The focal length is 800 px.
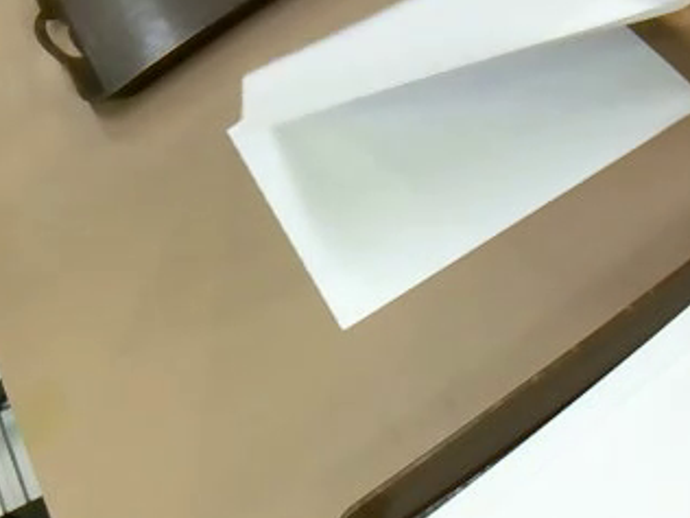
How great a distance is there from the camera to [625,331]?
0.420 meters

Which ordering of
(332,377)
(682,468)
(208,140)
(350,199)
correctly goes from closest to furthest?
(682,468)
(332,377)
(350,199)
(208,140)

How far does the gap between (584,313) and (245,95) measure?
314 mm

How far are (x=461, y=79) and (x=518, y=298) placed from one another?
17.8cm

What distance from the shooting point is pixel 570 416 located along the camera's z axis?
1.353 feet

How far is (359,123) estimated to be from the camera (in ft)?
1.878

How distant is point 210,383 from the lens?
0.514m

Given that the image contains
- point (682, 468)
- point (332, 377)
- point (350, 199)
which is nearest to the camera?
point (682, 468)

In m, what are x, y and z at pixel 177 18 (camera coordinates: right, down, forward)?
(-0.152, -0.221, 0.695)

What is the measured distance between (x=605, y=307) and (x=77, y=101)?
1.664 feet

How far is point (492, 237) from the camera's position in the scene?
492 millimetres

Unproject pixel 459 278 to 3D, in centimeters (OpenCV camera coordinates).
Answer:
(7.0, 1.2, 48.6)

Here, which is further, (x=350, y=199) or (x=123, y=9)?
(x=123, y=9)

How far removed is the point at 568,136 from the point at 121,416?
35.7 cm

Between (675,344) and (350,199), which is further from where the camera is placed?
(350,199)

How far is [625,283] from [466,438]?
132mm

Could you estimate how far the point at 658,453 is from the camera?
0.389 metres

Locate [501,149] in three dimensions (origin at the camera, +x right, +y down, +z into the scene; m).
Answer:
(0.103, -0.073, 0.518)

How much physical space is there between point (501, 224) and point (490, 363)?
9.3 centimetres

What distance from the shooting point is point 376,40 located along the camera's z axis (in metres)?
0.572

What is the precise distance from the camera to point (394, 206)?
20.76 inches

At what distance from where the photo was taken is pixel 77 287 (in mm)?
596

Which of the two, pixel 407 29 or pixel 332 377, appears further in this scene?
pixel 407 29
